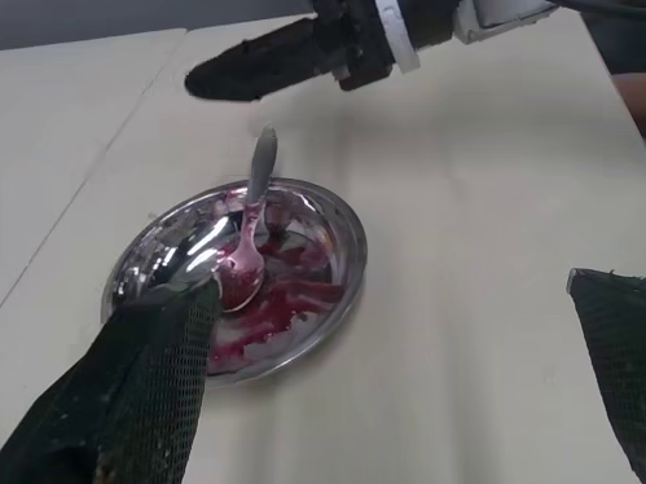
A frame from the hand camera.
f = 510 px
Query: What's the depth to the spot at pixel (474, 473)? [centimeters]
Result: 20 cm from the camera.
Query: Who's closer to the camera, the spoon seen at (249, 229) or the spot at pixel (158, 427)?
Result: Should be the spot at pixel (158, 427).
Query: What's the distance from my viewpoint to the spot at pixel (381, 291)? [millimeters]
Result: The depth is 271 mm.
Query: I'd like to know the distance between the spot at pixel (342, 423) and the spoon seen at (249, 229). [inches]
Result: Around 5 in, point to point.
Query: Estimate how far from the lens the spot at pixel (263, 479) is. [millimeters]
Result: Roughly 216 mm.
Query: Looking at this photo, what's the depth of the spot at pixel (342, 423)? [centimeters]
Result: That's 22 cm.
